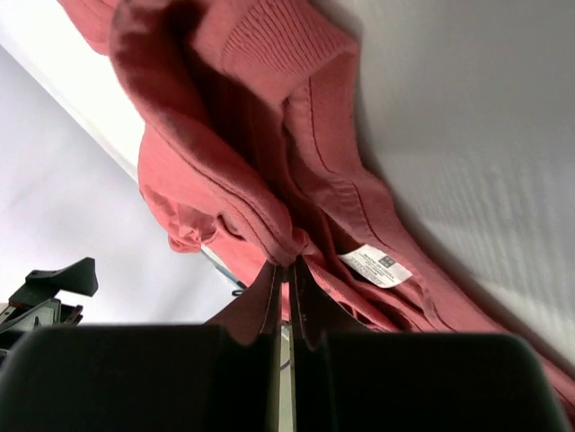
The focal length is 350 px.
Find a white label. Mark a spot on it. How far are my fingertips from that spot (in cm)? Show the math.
Where the fingertips would meet: at (285, 262), depth ≈ 14.9 cm
White label: at (376, 266), depth ≈ 14.8 cm
Ahead = object depth - fingertip depth = 14.8 - 14.9 = -0.1 cm
Right of the fingertips ≈ 3.9 cm
Down from the fingertips ≈ 0.2 cm
Total distance = √(ahead² + right² + down²) = √((-0.1)² + 3.9² + 0.2²) = 3.9 cm
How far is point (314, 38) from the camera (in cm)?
8.2
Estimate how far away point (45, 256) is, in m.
0.76
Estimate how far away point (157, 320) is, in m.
0.96
